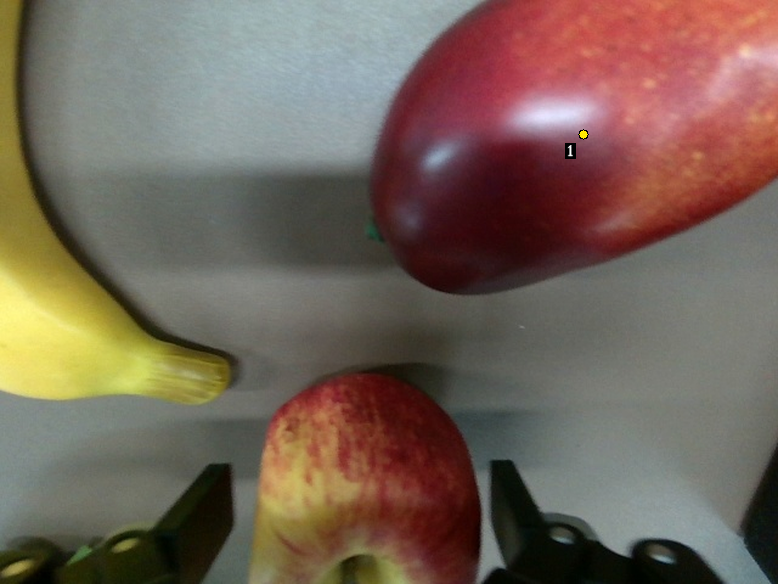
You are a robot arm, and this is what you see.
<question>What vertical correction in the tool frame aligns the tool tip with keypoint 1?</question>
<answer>Nudge it 0.098 meters up.</answer>
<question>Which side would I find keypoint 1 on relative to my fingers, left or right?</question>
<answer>Should be right.</answer>
